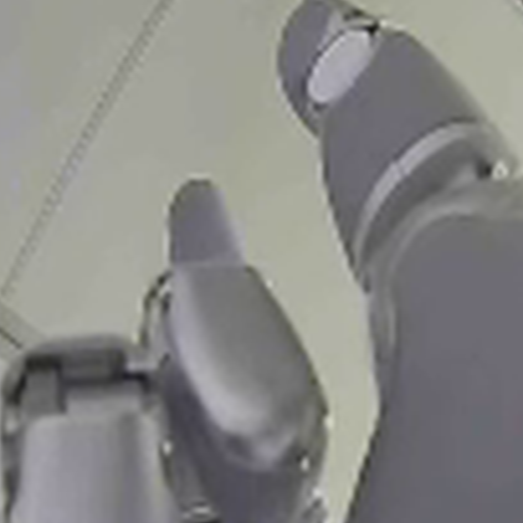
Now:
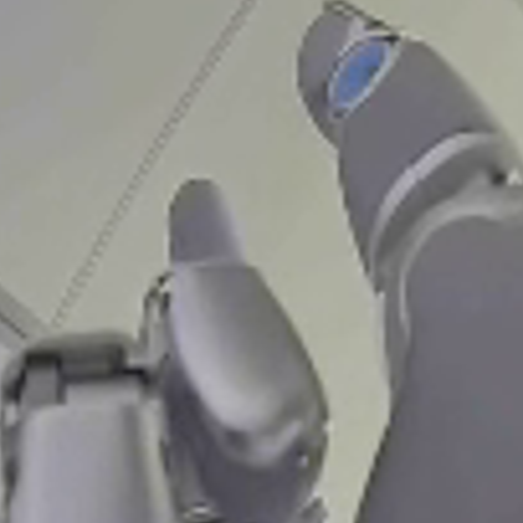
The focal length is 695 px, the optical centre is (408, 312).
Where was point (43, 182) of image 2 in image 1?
out of view
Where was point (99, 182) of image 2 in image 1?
[44, 146]
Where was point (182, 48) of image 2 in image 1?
[124, 7]
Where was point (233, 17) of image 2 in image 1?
out of view
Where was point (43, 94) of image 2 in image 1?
out of view
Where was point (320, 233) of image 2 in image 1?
[268, 189]
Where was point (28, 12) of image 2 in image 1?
out of view
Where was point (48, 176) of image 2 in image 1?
out of view
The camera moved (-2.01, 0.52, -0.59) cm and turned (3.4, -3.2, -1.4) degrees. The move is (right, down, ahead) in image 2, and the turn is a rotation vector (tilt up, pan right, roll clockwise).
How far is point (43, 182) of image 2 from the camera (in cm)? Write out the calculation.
In image 1: out of view, so can't triangulate
Depth by eye ≈ 104.5 cm
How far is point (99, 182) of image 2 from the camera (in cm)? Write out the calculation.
In image 1: (44, 146)
Lens distortion: too large to triangulate
Depth by eye ≈ 111.2 cm
